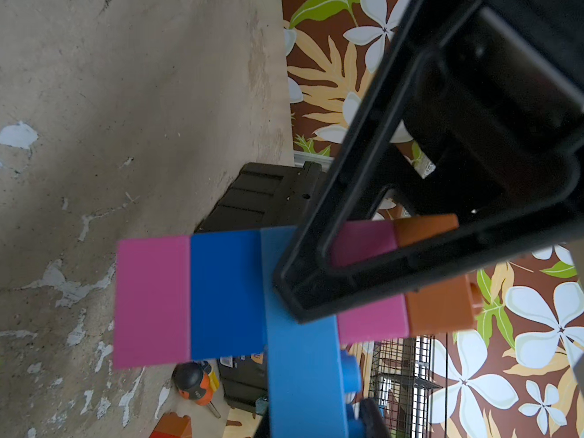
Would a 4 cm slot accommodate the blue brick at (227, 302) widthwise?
Yes.
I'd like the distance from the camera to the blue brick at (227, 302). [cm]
Approximately 7.9 cm.
